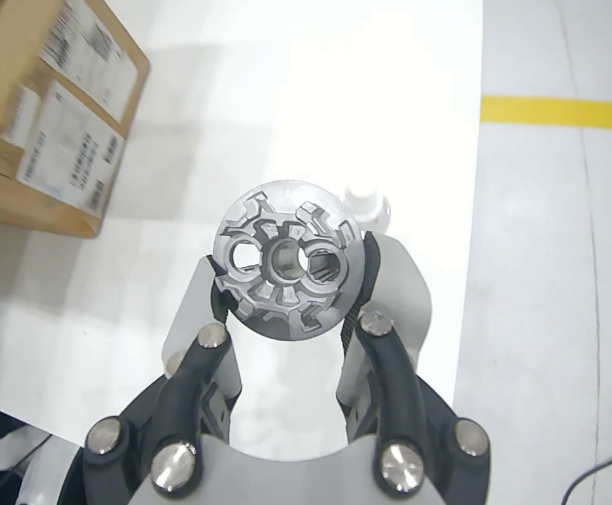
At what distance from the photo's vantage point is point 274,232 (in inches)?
4.38

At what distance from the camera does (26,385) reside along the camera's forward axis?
32.2 centimetres

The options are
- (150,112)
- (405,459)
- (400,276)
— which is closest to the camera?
(405,459)

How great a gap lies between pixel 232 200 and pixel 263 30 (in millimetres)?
225

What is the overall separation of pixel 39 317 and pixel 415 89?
0.480 meters

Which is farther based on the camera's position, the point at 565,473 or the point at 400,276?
the point at 565,473

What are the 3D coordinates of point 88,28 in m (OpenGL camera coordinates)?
(-0.217, 0.222, -0.284)

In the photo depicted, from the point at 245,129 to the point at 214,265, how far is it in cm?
26.9

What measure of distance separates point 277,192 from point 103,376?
313 mm

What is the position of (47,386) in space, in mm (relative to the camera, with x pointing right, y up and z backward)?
(-270, -142, -317)

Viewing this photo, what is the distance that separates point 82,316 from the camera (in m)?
0.328

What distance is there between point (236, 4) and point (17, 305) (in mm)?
455

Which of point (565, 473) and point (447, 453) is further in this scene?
point (565, 473)

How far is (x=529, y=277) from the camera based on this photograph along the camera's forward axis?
0.791m

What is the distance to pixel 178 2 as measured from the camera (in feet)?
1.308

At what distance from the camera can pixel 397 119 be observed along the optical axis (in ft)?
1.024

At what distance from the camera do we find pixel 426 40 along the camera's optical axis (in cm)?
32.5

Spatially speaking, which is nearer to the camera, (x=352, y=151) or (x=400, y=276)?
(x=400, y=276)

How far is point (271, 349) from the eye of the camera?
0.945 feet

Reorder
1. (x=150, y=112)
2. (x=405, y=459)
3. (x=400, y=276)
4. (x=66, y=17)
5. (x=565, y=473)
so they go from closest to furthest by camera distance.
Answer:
(x=405, y=459), (x=400, y=276), (x=66, y=17), (x=150, y=112), (x=565, y=473)

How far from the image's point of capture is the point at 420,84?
12.44 inches

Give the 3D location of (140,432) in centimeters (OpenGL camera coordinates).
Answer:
(-3.8, -4.2, -7.2)

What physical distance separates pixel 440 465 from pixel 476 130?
31.8 cm
